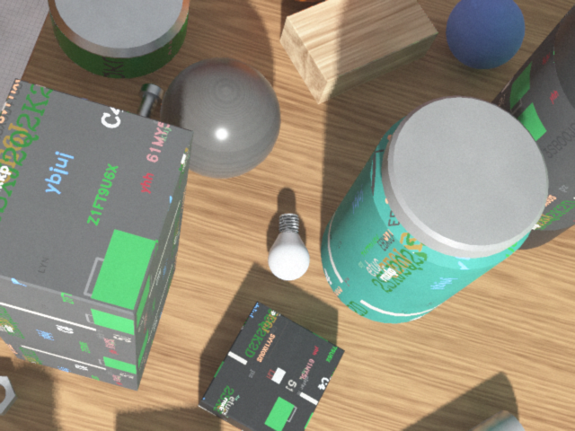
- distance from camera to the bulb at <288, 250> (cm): 48.5
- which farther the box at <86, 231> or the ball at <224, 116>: ball
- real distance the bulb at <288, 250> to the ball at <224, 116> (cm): 8.6
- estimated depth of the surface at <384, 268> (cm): 42.2
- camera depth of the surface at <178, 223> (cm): 38.8
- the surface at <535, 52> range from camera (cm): 43.4
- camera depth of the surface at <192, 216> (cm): 50.8
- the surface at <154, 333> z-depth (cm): 47.4
